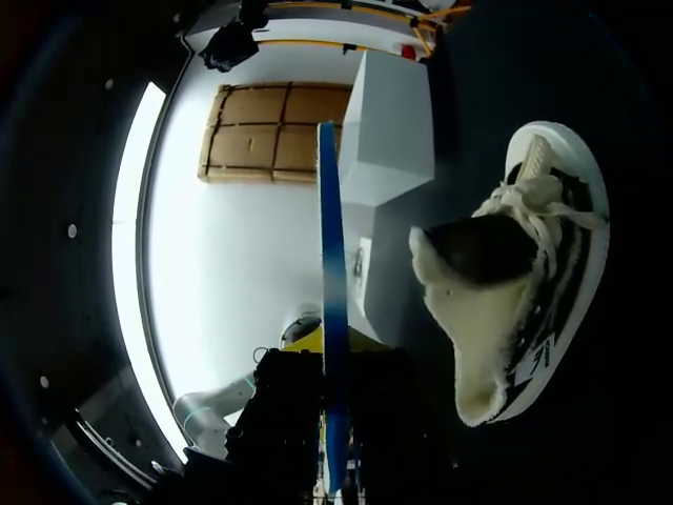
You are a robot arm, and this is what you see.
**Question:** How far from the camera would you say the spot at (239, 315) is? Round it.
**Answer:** The scene depth at the spot at (239, 315) is 5 feet.

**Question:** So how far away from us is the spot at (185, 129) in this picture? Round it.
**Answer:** From the viewpoint of this photo, the spot at (185, 129) is 4 feet away.

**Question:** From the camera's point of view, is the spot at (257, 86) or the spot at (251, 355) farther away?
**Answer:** Comparing the spot at (251, 355) with the spot at (257, 86), the object at greater depth is the spot at (251, 355).

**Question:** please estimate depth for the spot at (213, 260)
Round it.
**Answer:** Measured from the camera, the spot at (213, 260) is 5 feet away.

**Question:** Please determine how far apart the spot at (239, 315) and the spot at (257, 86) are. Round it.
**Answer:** Measured point to point, the spot at (239, 315) and the spot at (257, 86) are 6 feet apart.

